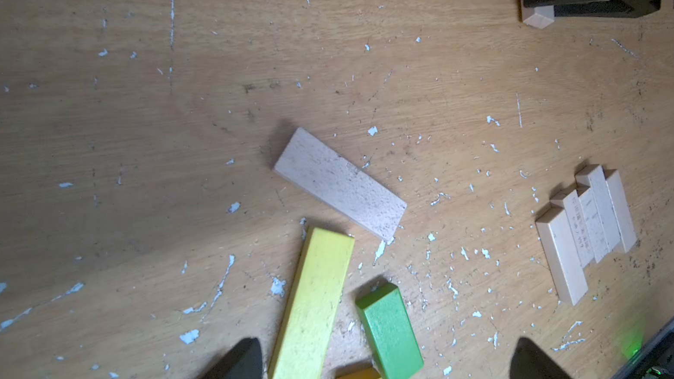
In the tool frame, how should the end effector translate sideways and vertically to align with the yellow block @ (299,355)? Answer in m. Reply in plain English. Shift 0.048 m to the left and 0.074 m down.
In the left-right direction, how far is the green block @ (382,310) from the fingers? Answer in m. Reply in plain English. About 0.003 m to the right, I think.
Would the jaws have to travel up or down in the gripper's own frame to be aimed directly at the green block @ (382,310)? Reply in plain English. To aim directly at the green block @ (382,310), the end effector must shift, in its own frame, down.
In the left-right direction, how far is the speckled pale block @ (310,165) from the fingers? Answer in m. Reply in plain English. About 0.042 m to the left, I think.
